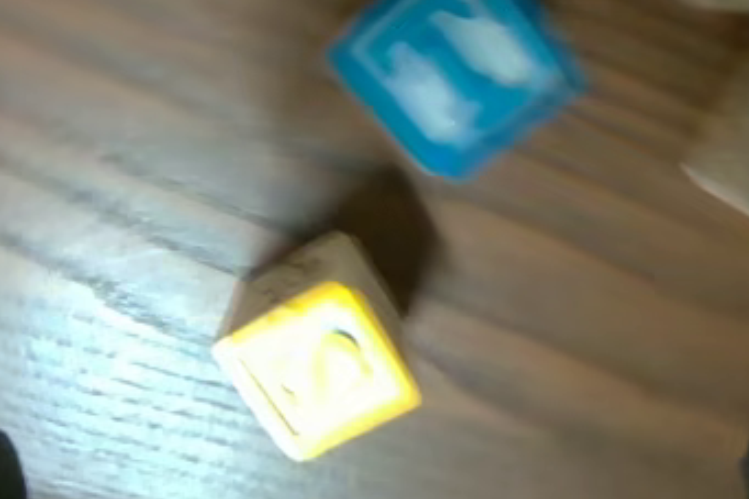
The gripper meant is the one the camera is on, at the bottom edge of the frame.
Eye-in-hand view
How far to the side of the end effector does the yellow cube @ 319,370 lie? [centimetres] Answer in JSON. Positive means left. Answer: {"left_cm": 0.9}
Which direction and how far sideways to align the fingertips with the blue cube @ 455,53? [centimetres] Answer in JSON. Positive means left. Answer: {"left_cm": -1.5}
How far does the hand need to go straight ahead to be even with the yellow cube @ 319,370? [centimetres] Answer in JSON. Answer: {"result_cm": 4.0}
